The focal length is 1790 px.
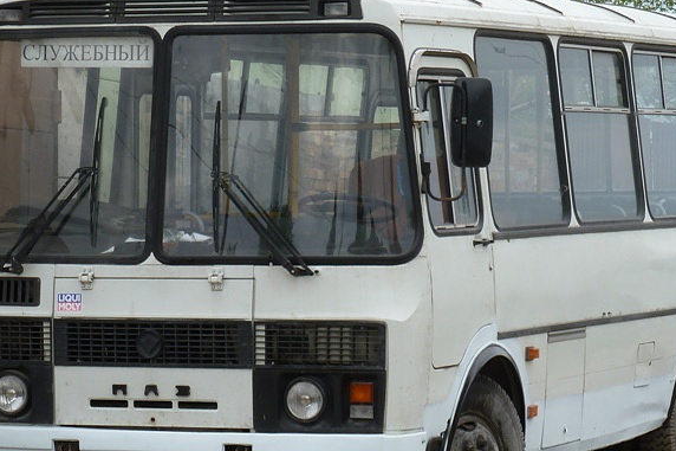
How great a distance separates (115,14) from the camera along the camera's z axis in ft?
27.6

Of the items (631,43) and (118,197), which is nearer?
(118,197)

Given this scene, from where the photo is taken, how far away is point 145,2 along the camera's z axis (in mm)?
8383

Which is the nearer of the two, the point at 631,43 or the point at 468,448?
the point at 468,448

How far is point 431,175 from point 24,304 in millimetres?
1991

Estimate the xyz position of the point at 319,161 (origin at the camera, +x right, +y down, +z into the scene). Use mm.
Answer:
(-82, -287, 8044)

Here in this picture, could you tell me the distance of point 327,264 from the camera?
7.99 meters

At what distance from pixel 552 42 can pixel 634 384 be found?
6.94 ft

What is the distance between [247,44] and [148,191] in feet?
2.67

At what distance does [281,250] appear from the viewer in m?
8.00

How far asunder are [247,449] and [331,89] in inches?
65.6

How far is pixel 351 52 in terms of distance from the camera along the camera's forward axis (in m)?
8.18

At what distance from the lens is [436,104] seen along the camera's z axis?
334 inches

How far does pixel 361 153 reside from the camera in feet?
26.5

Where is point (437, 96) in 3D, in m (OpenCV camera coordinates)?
(0.47, -0.61, 8.51)

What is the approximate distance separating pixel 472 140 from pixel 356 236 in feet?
2.29

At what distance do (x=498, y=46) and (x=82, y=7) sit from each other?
7.17ft

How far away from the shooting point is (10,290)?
8.36 meters

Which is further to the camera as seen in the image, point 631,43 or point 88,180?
point 631,43

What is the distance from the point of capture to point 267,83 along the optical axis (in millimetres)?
8142

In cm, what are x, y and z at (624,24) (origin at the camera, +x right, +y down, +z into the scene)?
(173, -121, 1080)
